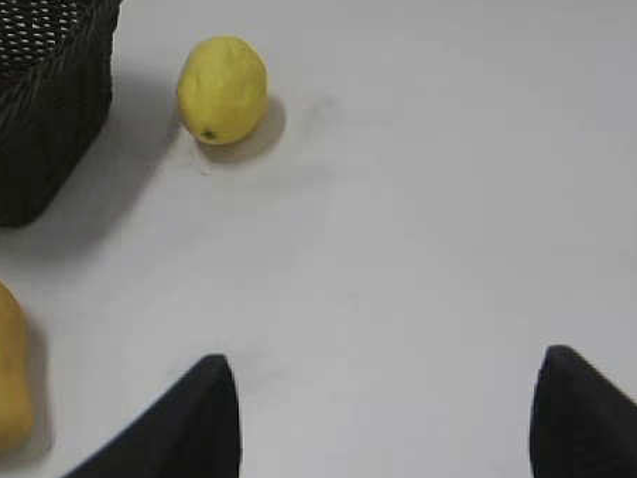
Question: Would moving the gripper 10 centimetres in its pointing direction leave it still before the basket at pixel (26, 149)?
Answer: yes

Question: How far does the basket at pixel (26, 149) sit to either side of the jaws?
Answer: left 0.198 metres

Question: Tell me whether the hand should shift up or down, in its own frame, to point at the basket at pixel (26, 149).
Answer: down

